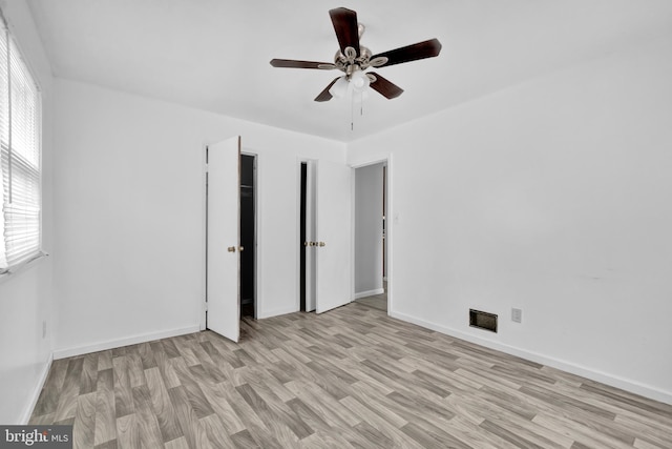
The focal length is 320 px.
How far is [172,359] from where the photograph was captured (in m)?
2.81

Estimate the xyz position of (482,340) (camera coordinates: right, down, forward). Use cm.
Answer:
(146, 115, 316)

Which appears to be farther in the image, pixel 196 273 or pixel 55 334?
pixel 196 273

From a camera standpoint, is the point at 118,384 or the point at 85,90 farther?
the point at 85,90

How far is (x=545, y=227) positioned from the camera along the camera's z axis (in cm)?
274

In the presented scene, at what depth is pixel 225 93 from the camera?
311cm

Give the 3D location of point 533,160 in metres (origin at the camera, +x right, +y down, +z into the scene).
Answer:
(1.76, -0.57, 2.80)

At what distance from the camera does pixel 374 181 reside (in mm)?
5441

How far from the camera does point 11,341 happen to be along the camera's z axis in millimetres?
1650

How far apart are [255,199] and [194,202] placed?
2.56 ft

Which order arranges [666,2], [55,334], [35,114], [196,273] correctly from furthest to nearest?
[196,273] → [55,334] → [35,114] → [666,2]

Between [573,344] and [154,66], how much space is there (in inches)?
162

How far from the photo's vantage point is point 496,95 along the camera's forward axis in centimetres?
306

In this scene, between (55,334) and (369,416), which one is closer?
(369,416)

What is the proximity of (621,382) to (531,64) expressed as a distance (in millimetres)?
2511

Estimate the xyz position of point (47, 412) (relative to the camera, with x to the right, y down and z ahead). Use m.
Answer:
(-1.83, 1.19, 2.01)

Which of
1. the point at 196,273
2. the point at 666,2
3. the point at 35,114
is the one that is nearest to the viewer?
the point at 666,2

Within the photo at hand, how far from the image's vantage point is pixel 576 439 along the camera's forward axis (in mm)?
1799

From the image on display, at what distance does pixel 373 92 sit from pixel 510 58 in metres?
1.18

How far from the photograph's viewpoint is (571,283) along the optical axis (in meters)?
2.59

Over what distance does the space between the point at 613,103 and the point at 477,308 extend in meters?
2.06

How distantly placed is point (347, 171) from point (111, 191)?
287 centimetres

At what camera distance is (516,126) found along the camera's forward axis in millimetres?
2924
